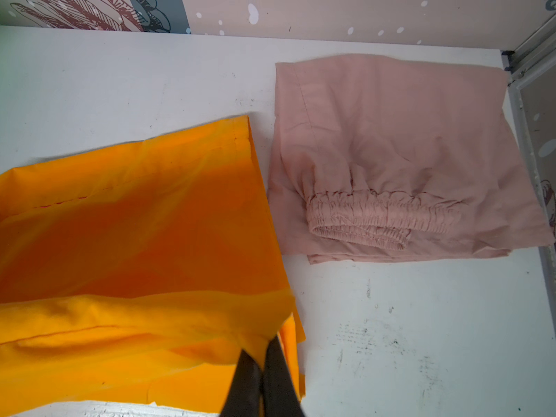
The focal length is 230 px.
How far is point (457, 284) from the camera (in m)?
0.29
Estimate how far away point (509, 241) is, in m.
0.28
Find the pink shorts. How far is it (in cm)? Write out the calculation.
Location: (399, 152)
Endpoints: (269, 162), (519, 151)
Span in pixels = √((519 − 269)² + (162 − 151)²) = 250 px
True span ≈ 34.2 cm
Depth = focal length × true span / span in pixels = 230 × 34.2 / 250 = 31.5 cm
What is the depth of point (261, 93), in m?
0.37
